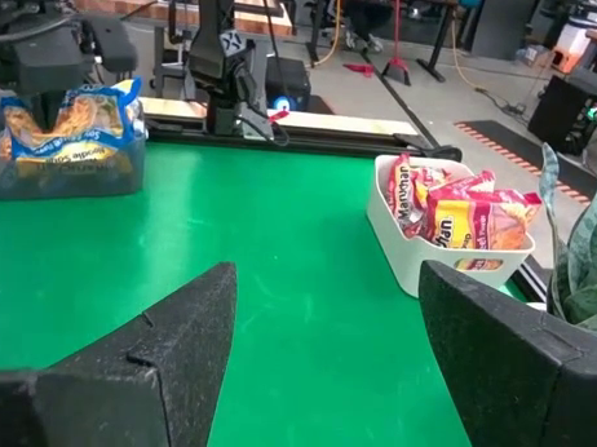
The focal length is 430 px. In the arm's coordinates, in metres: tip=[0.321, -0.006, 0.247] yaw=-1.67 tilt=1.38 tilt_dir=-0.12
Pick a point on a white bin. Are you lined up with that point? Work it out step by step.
White bin: pixel (408, 252)
Where the gripper would land if lowered straight down: below the image
Offset right in the image ~ 0.132 m
Offset up in the image ~ 0.281 m
Image right, in the arm's axes = (cos(yaw), sin(yaw)) = (cos(-1.67), sin(-1.67)) = (-0.099, -0.995)
Image up, in the arm's axes = (-sin(yaw), cos(yaw)) = (0.995, -0.099)
Move = offset right * image right + offset up * image up = 0.132 * (-0.099, -0.995) + 0.281 * (0.995, -0.099) = (0.267, -0.159) m
Target = tip + move = (0.321, -0.006) + (0.267, -0.159) = (0.588, -0.165) m
Distance to move = sqrt(0.267**2 + (-0.159)**2) = 0.311 m
Lined up (within 0.02 m)? 0.311 >= 0.02, so no
